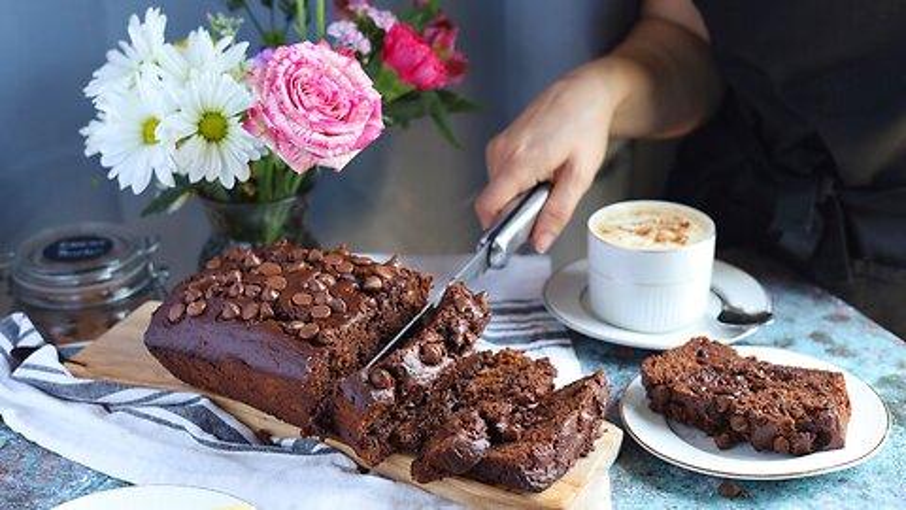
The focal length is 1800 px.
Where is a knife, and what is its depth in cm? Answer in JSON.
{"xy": [486, 252], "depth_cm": 118.5}
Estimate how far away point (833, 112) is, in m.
1.249
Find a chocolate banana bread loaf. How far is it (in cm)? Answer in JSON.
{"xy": [395, 403], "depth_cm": 105.0}
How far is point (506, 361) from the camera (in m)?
1.097
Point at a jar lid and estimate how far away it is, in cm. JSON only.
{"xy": [82, 265], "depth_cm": 126.4}
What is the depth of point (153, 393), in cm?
113.1
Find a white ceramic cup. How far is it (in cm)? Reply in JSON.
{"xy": [650, 265], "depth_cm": 116.9}
